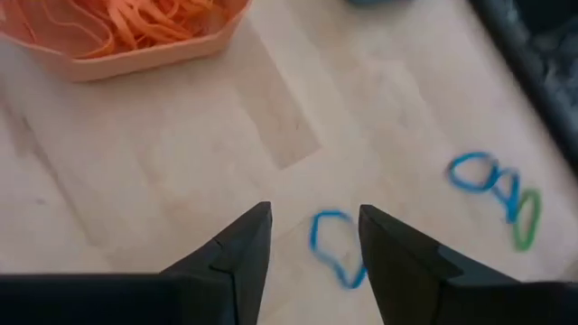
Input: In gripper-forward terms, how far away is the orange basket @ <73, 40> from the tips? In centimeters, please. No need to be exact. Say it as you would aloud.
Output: thirteen centimetres
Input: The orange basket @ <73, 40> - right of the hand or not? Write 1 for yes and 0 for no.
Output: 0
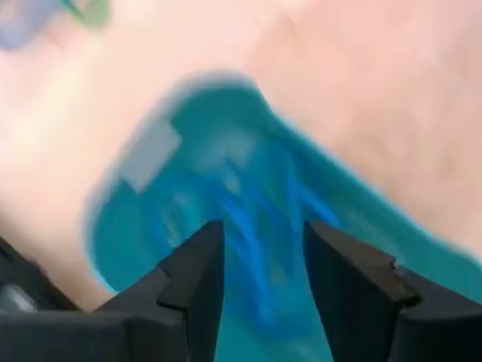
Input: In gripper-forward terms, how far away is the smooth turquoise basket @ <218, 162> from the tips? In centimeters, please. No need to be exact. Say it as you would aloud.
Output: eight centimetres
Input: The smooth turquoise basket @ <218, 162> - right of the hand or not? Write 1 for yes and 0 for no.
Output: 0
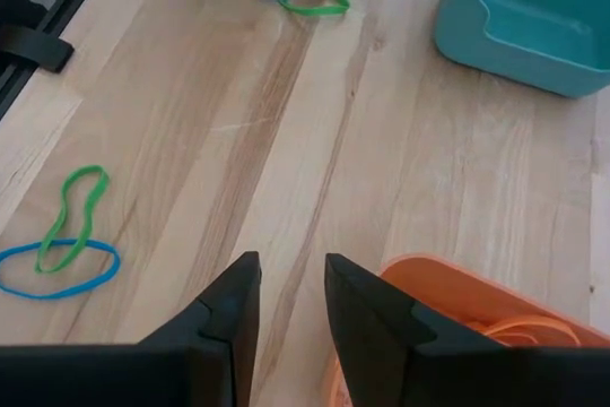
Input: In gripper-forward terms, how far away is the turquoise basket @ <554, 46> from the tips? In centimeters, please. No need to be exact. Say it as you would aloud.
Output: twenty-five centimetres
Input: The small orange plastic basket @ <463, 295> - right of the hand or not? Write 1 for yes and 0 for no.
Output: 1
